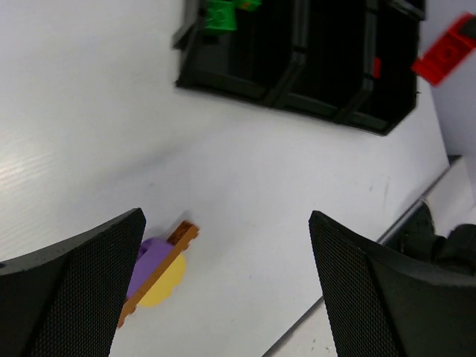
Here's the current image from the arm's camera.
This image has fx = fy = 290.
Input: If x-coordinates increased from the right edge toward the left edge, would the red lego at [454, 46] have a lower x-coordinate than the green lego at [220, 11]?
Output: Yes
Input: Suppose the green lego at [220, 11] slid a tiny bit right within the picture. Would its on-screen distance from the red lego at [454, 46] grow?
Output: No
